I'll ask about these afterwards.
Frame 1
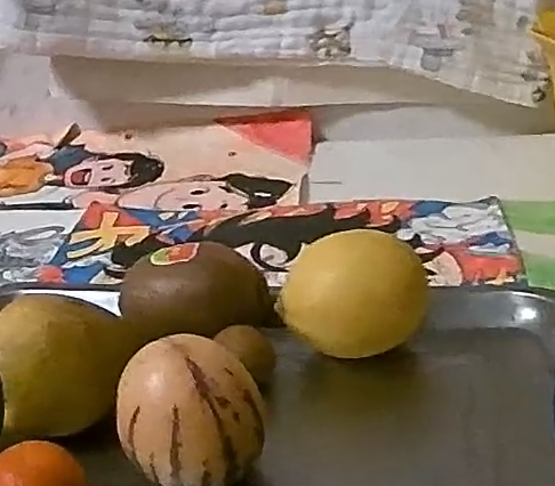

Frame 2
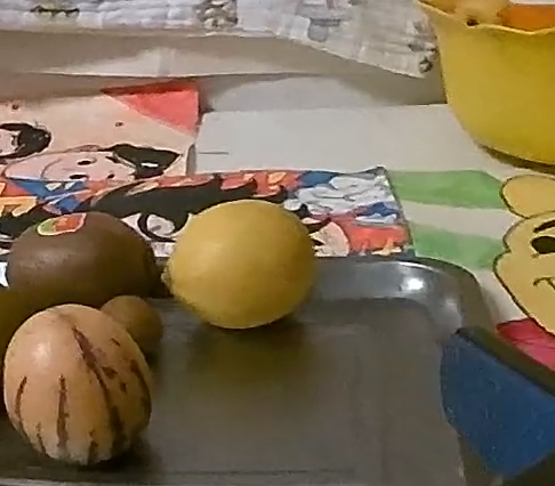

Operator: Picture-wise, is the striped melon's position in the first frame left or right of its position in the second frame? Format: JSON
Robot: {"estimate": "right"}
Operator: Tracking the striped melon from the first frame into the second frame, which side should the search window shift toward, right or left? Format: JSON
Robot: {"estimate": "left"}
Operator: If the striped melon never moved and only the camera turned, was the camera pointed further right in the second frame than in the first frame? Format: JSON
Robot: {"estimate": "yes"}
